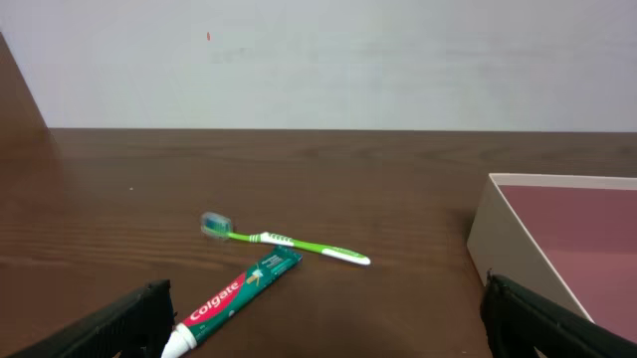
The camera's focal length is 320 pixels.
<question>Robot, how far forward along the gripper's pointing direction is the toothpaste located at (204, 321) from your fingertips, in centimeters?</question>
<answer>10.7 cm</answer>
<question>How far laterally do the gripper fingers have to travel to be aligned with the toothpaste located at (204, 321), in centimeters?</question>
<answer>left by 9.2 cm</answer>
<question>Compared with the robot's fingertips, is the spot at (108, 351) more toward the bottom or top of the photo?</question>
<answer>bottom</answer>
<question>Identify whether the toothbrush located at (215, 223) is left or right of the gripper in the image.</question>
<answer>left</answer>
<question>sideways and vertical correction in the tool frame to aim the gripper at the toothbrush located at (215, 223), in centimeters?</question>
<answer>left by 11.6 cm and down by 12.7 cm</answer>
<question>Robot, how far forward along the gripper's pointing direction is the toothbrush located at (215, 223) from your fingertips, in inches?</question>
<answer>8.9 in</answer>
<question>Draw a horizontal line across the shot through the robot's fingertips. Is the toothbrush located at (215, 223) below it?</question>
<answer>no</answer>
